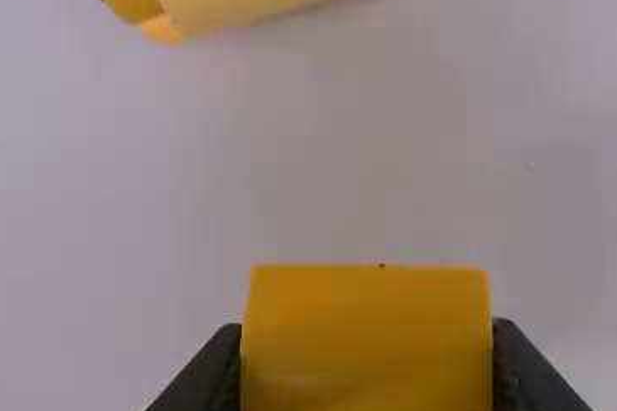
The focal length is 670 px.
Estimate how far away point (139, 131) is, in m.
0.150
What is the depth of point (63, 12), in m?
0.143
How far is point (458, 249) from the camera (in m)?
0.163
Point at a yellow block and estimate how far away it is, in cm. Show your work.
Position in the image: (367, 320)
Endpoints: (240, 389), (491, 389)
Apparent span = 491 − 240 = 251 px
True span ≈ 3.1 cm
Depth = focal length × true span / apparent span = 670 × 3.1 / 251 = 8.3 cm
